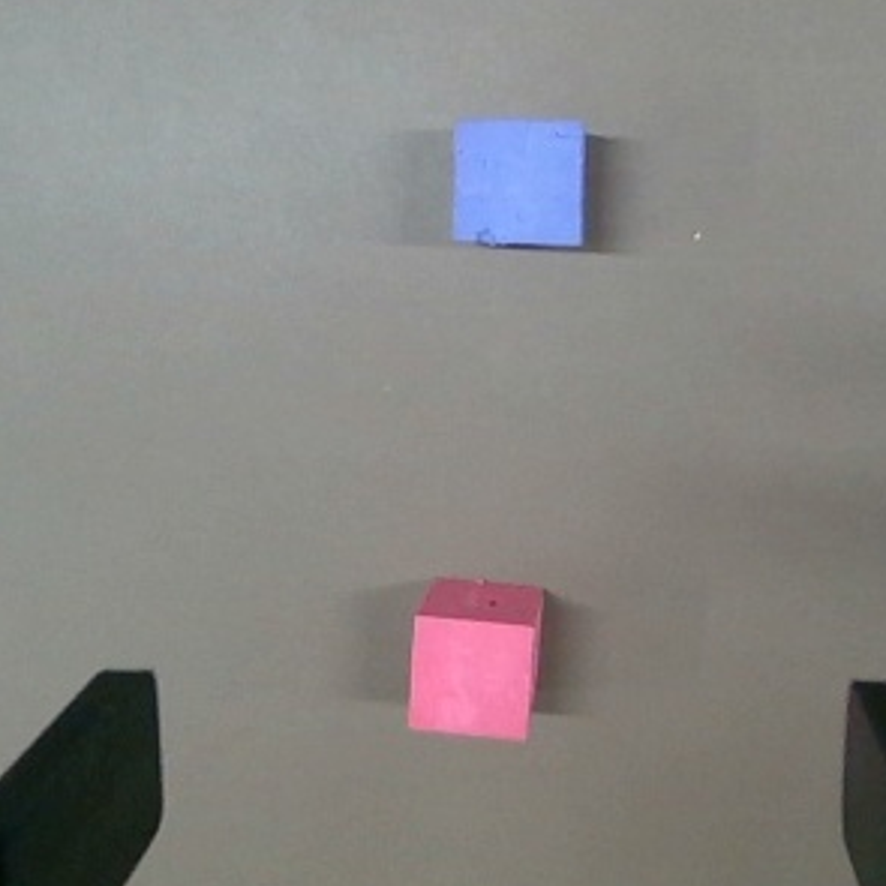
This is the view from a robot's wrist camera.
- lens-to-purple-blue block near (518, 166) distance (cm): 55.2
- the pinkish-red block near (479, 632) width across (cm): 6.1
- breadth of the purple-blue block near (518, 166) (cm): 6.1
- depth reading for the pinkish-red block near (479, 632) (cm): 57.0
